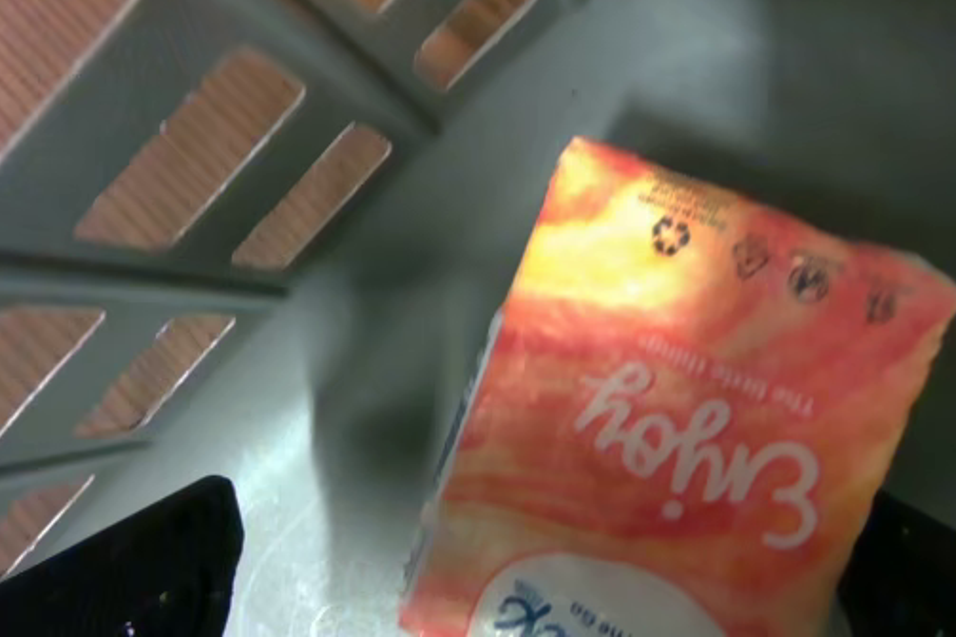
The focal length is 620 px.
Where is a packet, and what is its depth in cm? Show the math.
Pixel: (704, 371)
Edges: (478, 377), (864, 518)
Size in the image = sqrt((864 - 478)^2 + (518 - 377)^2) = 411 px
True size ≈ 5.1 cm
Depth = focal length * true size / size in the image = 620 * 5.1 / 411 = 7.7 cm
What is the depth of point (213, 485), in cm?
9.6
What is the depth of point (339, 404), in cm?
10.9
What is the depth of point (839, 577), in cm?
7.6
